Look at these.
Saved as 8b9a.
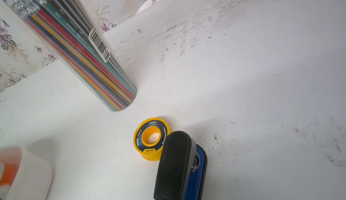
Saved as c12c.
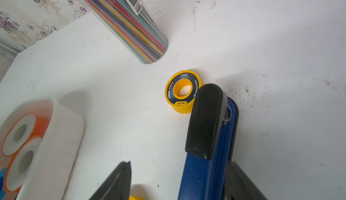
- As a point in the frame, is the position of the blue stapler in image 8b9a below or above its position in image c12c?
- Below
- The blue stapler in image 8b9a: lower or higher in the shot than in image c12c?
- Lower
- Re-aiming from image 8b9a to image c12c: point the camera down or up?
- Down
